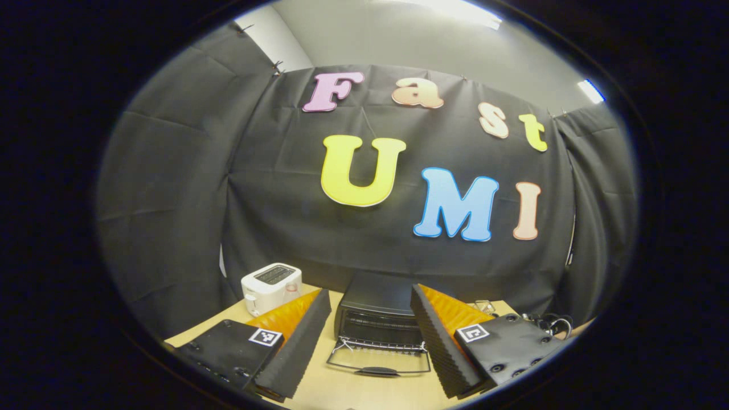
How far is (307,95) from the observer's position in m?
0.792

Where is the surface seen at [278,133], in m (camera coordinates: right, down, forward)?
(-0.438, -0.439, 0.781)

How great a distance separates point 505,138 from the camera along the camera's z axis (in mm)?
632

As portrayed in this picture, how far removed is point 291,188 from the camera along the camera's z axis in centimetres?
76.5

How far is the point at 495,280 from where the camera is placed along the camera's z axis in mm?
655

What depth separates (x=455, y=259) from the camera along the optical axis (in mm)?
690

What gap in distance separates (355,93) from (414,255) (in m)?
0.931

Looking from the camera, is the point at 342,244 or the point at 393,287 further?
the point at 342,244

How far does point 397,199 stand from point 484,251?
48.6 cm

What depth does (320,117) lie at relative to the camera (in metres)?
0.773

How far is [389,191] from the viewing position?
710mm

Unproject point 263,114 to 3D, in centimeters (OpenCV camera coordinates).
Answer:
(-57.5, -61.6, 78.8)

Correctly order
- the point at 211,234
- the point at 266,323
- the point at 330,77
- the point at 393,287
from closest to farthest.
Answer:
the point at 266,323, the point at 393,287, the point at 211,234, the point at 330,77

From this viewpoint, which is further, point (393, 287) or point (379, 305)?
point (393, 287)

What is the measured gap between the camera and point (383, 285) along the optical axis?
526 millimetres

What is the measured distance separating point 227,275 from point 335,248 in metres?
0.711

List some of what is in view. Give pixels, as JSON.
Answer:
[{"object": "table", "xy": [364, 388]}]

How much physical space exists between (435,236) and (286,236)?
65.7 cm
